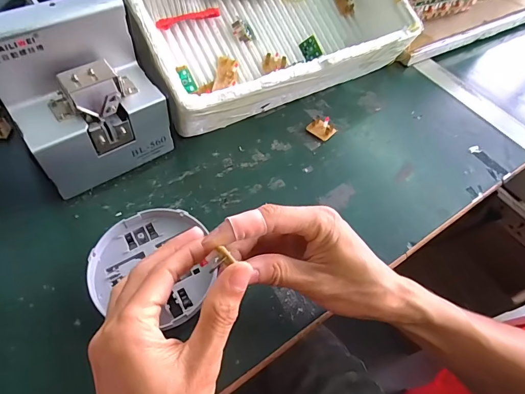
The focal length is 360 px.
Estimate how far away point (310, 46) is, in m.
0.47
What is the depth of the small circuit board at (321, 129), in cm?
44.1
